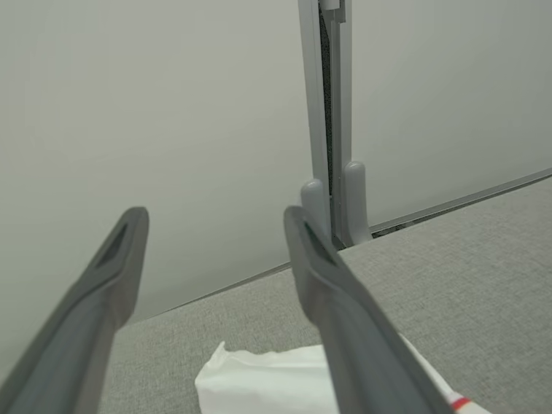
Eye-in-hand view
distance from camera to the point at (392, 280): 10.9 inches
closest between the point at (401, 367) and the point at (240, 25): the point at (401, 367)
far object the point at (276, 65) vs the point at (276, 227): the point at (276, 227)
